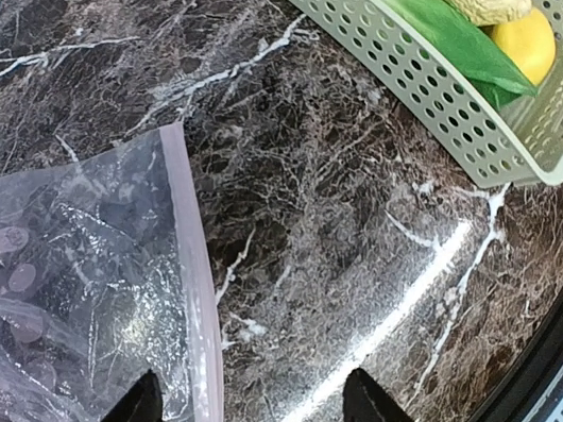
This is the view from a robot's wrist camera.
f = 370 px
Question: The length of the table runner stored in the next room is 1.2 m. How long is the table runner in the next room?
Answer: The table runner is 1.2 m long.

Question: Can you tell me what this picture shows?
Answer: It shows a dark marbled surface with white veins, a clear plastic bag on the left, a pale green perforated basket holding green and yellow items at the top right, and two dark gripper tips at the bottom edge.

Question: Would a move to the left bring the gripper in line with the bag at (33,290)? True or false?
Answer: True.

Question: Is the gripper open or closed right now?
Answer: The gripper is open, with a wide gap between its two dark fingertips.

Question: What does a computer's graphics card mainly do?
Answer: Renders images for the display

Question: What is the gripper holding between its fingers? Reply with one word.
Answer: Nothing

